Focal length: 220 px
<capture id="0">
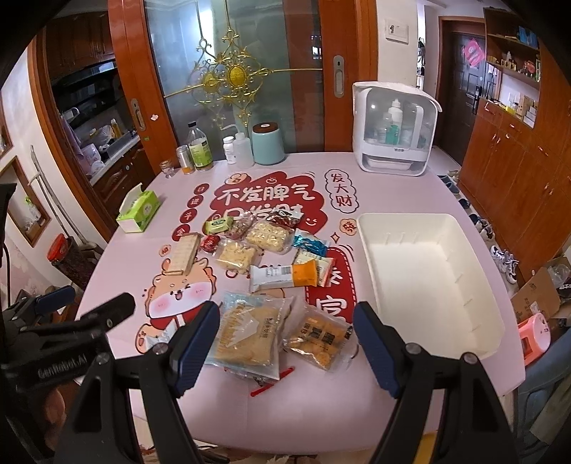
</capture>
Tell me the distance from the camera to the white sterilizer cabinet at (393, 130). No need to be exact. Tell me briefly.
I'd say 22 inches.
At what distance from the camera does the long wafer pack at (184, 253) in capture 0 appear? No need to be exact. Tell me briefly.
About 19 inches.
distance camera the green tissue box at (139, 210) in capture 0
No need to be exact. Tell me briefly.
It's about 21 inches away.
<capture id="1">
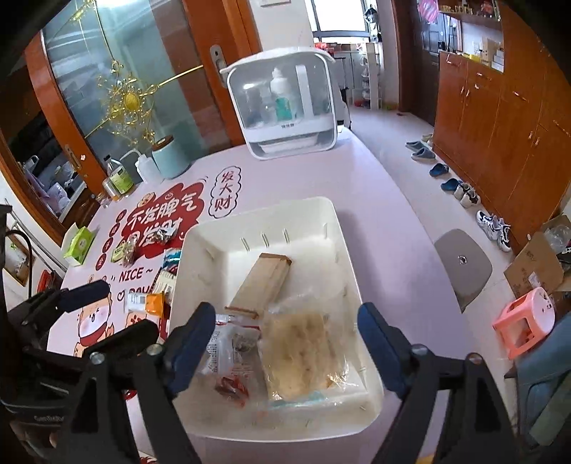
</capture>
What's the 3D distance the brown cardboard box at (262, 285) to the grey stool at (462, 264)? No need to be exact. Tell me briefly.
Roughly 29 inches.
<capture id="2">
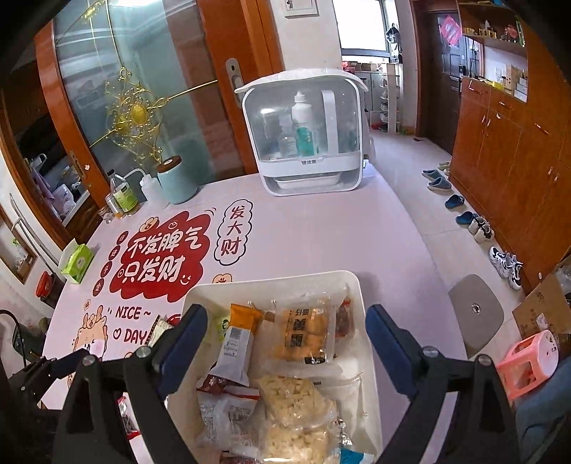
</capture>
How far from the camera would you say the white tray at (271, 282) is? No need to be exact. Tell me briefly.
Depth: 11 inches.
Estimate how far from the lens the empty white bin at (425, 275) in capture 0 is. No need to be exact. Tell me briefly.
It's 15 inches away.
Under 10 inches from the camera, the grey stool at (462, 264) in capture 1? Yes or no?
No
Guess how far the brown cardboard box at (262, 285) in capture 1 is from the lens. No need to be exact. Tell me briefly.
The depth is 13 inches.
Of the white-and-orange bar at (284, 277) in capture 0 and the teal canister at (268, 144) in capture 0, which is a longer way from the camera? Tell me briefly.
The teal canister, I'd say.
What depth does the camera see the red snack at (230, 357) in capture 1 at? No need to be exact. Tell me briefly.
Somewhere near 10 inches.
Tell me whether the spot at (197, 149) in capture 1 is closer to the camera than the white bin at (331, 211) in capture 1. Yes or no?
No
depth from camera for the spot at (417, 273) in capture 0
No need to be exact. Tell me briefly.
Around 16 inches.
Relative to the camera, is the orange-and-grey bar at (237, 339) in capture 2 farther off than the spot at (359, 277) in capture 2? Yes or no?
No
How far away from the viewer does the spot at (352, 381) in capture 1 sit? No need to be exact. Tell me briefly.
Roughly 9 inches.
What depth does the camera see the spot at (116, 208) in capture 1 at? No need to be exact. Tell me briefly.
26 inches or so.
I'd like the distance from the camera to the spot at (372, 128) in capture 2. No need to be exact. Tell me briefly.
It's about 103 inches away.
